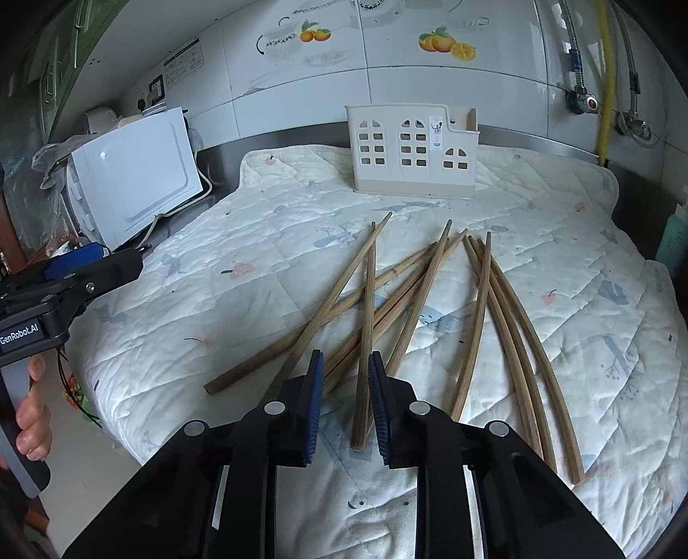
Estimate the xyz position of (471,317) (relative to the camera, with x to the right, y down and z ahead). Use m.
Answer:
(0.092, 0.018, 0.175)

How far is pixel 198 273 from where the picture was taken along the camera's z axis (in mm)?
265

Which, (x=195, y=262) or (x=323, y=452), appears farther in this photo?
(x=195, y=262)

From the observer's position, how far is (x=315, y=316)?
0.620 feet

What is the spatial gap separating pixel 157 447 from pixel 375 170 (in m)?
0.413

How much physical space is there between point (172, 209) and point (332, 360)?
1.897 ft

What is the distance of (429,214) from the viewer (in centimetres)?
31.4

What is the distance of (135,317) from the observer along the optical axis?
220 mm

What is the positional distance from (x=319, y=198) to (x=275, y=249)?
16.2 cm

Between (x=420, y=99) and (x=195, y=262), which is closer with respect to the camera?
(x=195, y=262)

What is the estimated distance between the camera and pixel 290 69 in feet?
1.271

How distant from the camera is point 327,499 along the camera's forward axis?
0.318ft

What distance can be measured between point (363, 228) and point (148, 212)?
0.486 m

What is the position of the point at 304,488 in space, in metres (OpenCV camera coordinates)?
(-0.019, 0.095, 0.102)

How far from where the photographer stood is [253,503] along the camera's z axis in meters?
0.043

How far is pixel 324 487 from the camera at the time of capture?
102 mm

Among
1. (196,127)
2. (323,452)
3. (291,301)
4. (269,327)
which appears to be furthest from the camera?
(196,127)
